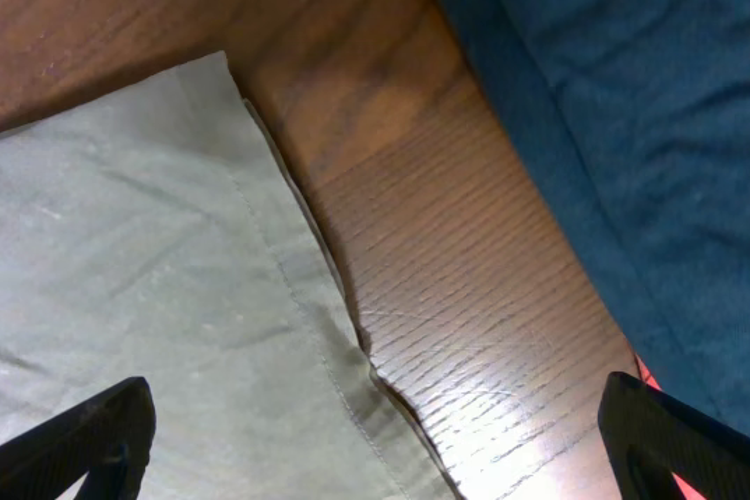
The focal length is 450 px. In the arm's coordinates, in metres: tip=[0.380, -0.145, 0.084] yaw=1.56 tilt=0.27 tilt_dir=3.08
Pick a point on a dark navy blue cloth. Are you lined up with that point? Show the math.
Dark navy blue cloth: pixel (654, 92)
Going straight down, the gripper lands at: (370, 294)
Offset right in the image ≈ 0.100 m
Offset up in the image ≈ 0.079 m
Image right, in the arm's axes = (cos(yaw), sin(yaw)) = (cos(1.56), sin(1.56)) = (0.011, 1.000)
Image up, in the arm's axes = (-sin(yaw), cos(yaw)) = (-1.000, 0.011)
Move = offset right × image right + offset up × image up = 0.100 × (0.011, 1.000) + 0.079 × (-1.000, 0.011) = (-0.078, 0.101) m
New position = tip + move = (0.380, -0.145) + (-0.078, 0.101) = (0.302, -0.044) m
Length of the move = √((-0.078)² + 0.101²) = 0.128 m
Lined up (within 0.02 m)? 0.128 ≥ 0.02, so no
